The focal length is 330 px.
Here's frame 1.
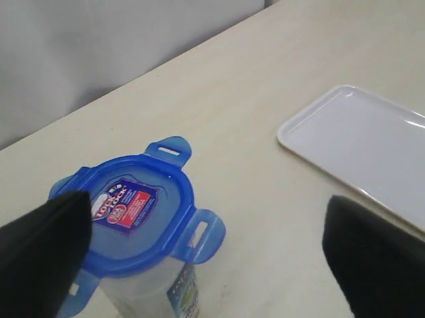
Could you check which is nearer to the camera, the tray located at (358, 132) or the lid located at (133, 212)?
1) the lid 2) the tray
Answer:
1
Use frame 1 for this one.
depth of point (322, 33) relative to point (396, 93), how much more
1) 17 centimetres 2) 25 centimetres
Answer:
1
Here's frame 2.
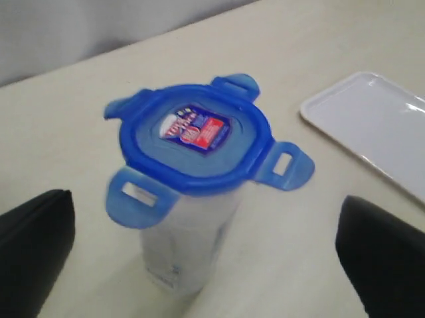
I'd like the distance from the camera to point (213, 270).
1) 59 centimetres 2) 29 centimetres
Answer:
2
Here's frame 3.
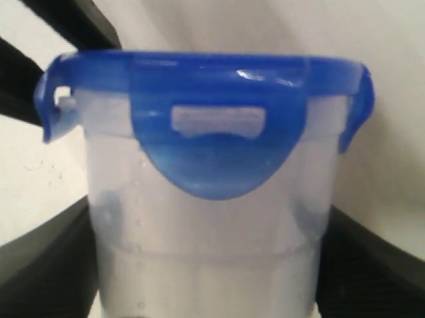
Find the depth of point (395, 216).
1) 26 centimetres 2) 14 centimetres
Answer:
2
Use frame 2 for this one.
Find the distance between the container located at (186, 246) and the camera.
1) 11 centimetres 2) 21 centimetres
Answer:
2
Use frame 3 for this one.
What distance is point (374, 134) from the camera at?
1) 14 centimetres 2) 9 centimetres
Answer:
1
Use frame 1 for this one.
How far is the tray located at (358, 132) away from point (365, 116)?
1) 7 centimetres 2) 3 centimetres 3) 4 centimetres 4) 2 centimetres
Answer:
3
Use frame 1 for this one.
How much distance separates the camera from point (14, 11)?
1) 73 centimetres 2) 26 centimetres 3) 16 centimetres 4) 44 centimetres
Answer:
4
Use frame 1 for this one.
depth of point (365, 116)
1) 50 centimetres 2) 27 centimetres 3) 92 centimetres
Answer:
1
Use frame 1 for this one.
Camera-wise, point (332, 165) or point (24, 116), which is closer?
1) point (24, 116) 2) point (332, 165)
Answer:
2
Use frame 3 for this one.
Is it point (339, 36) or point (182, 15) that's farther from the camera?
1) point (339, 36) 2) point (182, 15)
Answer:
2
